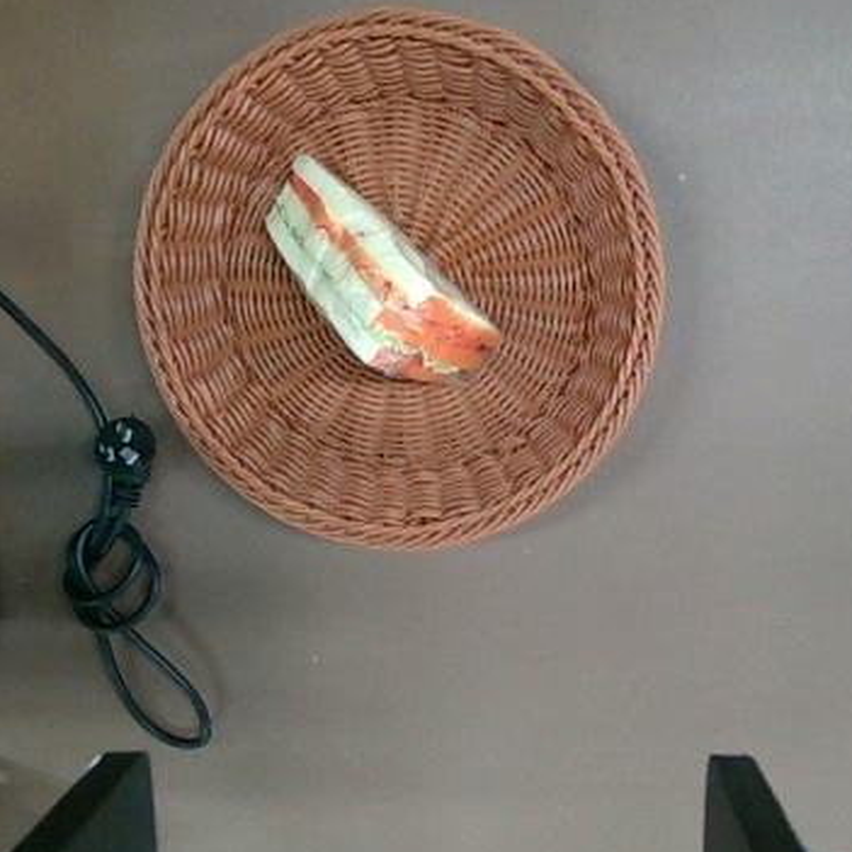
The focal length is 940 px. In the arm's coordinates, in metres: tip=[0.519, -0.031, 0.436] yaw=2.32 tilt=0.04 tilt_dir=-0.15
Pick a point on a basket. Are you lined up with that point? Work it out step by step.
Basket: at (525, 433)
Spot straight below the gripper: (502, 425)
Gap right in the picture ≈ 0.014 m
Gap up in the picture ≈ -0.004 m
Picture right, in the arm's axes = (cos(yaw), sin(yaw)) = (cos(2.32), sin(2.32)) = (-0.681, 0.732)
Picture up, in the arm's axes = (-sin(yaw), cos(yaw)) = (-0.732, -0.681)
Move = gap right × picture right + gap up × picture up = 0.014 × (-0.681, 0.732) + (-0.004) × (-0.732, -0.681) = (-0.007, 0.013) m
New position = tip + move = (0.519, -0.031) + (-0.007, 0.013) = (0.512, -0.018) m
Length of the move = √((-0.007)² + 0.013²) = 0.015 m
Lined up (within 0.02 m)? 0.015 < 0.02, so yes
